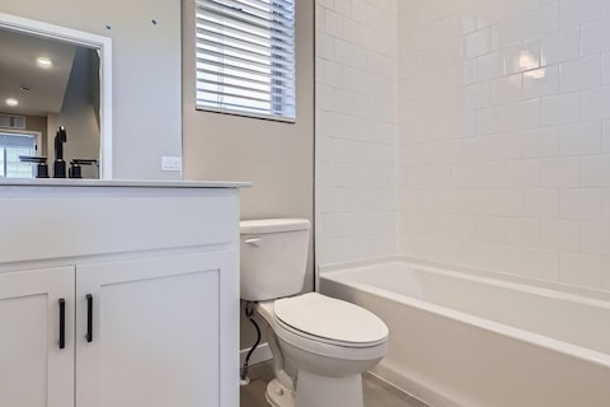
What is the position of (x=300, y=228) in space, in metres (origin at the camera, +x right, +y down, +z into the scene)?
(-0.03, 0.11, 1.66)

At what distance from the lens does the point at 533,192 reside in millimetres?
1876

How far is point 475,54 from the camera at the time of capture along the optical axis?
2.05 metres

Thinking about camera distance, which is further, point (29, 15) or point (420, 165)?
point (420, 165)

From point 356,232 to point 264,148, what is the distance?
81 cm

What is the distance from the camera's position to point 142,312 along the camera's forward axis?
94 cm

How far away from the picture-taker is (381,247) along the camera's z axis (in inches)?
94.1

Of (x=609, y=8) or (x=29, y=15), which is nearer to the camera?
(x=29, y=15)

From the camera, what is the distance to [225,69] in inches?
67.8

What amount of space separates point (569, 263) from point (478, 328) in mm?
702

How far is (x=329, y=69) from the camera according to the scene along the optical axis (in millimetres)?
2076

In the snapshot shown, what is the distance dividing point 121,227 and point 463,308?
186cm

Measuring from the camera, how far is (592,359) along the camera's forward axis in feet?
3.83

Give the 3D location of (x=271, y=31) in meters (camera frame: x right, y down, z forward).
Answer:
(-0.19, -0.94, 1.90)

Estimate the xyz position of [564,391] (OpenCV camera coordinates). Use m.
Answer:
(0.82, 0.59, 1.22)

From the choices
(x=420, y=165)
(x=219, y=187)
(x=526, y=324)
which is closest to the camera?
(x=219, y=187)

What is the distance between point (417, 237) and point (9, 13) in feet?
7.71

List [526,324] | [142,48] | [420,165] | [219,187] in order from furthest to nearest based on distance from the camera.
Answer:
[420,165], [526,324], [142,48], [219,187]

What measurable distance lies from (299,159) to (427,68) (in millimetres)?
1044

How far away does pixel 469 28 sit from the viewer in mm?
2068

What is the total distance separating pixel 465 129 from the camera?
212cm

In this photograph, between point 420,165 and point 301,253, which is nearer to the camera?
point 301,253

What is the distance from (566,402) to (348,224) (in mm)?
1247
